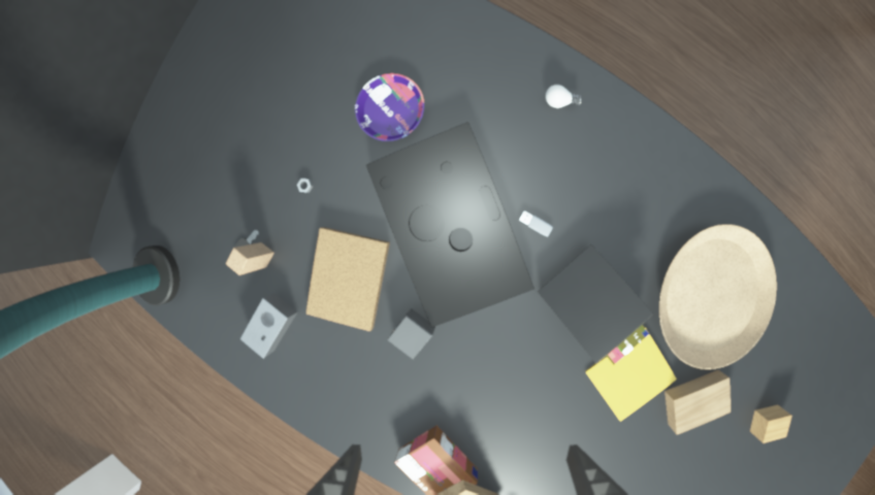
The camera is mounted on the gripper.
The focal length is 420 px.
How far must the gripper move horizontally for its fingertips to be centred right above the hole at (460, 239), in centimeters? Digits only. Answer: 5.4
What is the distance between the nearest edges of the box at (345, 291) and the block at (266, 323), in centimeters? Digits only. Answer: 1.9
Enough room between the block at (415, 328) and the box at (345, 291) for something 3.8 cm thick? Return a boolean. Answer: False
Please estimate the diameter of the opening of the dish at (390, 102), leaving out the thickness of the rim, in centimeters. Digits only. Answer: 8.0
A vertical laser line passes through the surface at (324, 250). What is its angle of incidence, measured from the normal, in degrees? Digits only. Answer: 0
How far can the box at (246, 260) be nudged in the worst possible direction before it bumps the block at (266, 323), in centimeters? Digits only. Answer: 3.6
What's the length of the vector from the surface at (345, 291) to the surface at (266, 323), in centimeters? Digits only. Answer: 11.7
